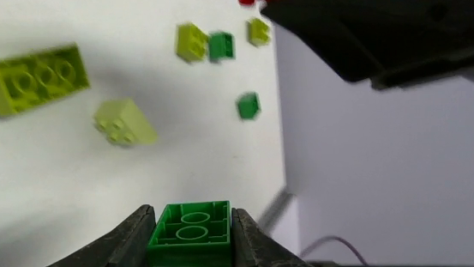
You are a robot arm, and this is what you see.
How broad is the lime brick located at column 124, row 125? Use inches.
1.7 inches.
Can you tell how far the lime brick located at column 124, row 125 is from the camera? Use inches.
10.7 inches.
